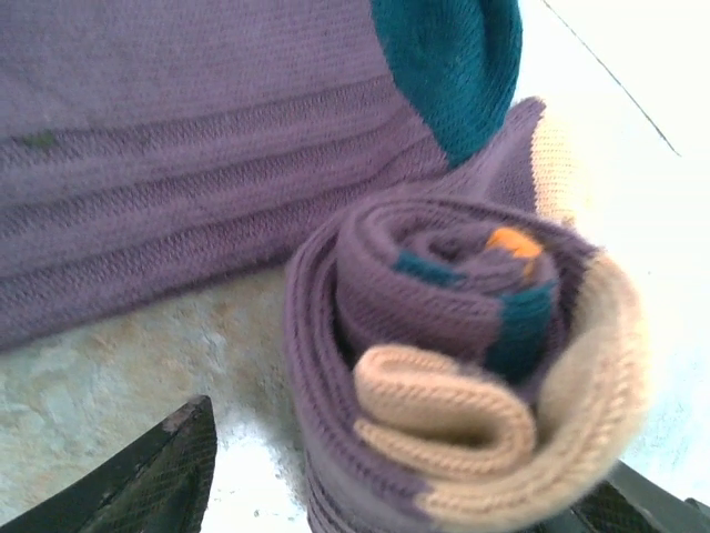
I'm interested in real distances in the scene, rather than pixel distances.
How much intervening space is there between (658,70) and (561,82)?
0.235ft

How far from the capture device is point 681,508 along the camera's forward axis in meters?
0.05

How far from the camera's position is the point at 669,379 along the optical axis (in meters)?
0.22

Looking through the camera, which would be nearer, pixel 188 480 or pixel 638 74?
pixel 188 480

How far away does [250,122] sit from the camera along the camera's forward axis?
4.26 inches

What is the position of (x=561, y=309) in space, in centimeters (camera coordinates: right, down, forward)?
(3.7, 0.7, 7.6)

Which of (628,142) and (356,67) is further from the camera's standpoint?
(628,142)

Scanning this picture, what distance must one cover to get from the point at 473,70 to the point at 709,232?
201mm

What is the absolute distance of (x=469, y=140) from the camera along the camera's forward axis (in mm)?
117

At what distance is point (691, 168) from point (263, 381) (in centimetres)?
23.5

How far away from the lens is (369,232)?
0.271ft

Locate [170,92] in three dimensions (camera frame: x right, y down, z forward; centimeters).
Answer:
(-4.2, -4.0, 9.9)

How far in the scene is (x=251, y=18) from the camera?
0.11 m

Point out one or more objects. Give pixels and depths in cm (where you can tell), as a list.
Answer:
- roll [466,366]
- part-rolled socks [200,144]: 10.3 cm

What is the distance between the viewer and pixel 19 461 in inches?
3.49

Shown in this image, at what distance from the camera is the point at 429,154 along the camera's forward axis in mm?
117

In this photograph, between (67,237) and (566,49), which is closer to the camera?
(67,237)

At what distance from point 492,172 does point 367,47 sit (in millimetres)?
49
